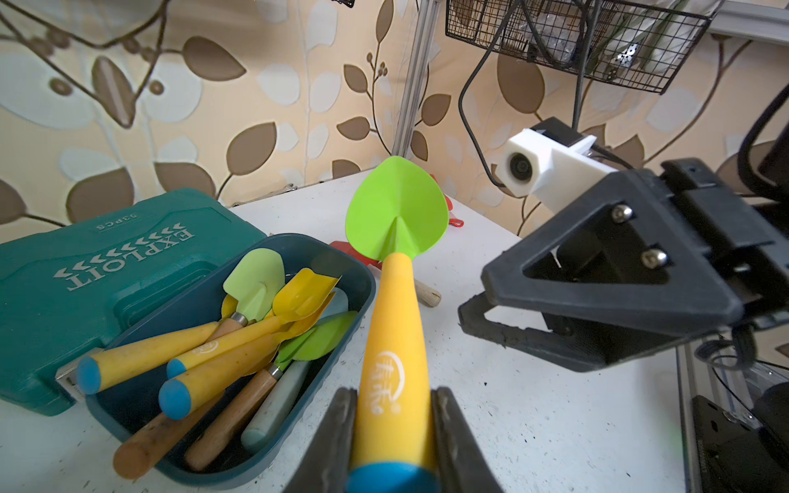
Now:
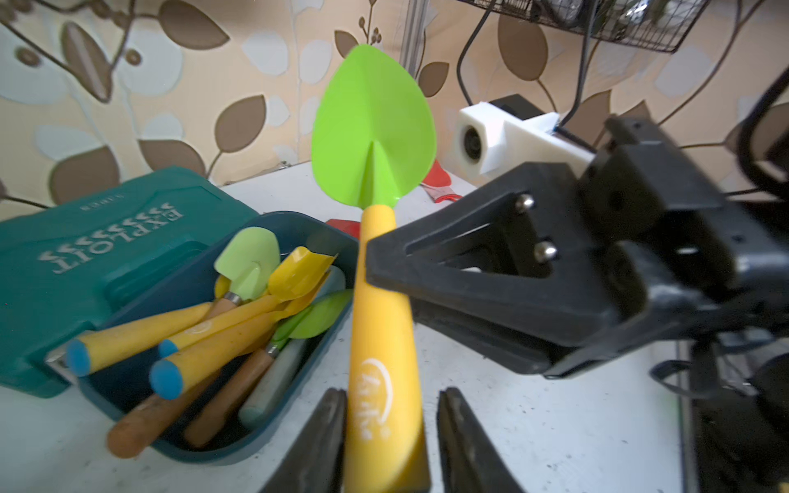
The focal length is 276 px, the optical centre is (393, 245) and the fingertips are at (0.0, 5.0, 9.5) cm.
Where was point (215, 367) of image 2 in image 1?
[220, 387]
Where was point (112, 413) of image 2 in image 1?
[118, 433]
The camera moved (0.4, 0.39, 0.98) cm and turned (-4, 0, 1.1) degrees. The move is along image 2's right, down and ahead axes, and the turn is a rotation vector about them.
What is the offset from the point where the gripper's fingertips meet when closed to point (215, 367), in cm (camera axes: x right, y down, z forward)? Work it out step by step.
Match in image 1: (220, 387)
Lens distortion: small
With the camera's turn undone = (220, 387) rotated by (4, 0, -1.1) degrees = (228, 367)
Disparity in x = 228 − 215 = 13 px
Pixels from centre = 228 − 393 = -165 px
Depth = (focal length × move right − pixels from centre × move ahead) / disparity = (276 × 0.4 − (-165) × 0.98) / 13 = (110.4 − (-161.7)) / 13 = 272.1 / 13 = 20.9 cm
Right of the camera ≈ -13.6 cm
Down from the camera ≈ 8.7 cm
Offset = (right, down, depth) − fingertips = (-13.6, 8.7, 20.9) − (0.0, 5.0, 9.5) = (-13.6, 3.7, 11.4) cm
If I closed now, would that point be between the fingertips? no
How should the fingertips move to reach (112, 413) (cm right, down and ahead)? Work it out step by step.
Match in image 1: (118, 433)
Lens distortion: small
With the camera's turn undone = (118, 433) rotated by (4, 0, -1.1) degrees = (133, 411)
Disparity in x = 133 − 112 = 21 px
Pixels from centre = 133 − 393 = -260 px
Depth = (focal length × move right − pixels from centre × move ahead) / disparity = (276 × 0.4 − (-260) × 0.98) / 21 = (110.4 − (-254.8)) / 21 = 365.2 / 21 = 17.4 cm
Right of the camera ≈ -17.8 cm
Down from the camera ≈ 10.0 cm
Offset = (right, down, depth) − fingertips = (-17.8, 10.0, 17.4) − (0.0, 5.0, 9.5) = (-17.8, 5.0, 7.9) cm
If I closed now, would that point be between the fingertips? no
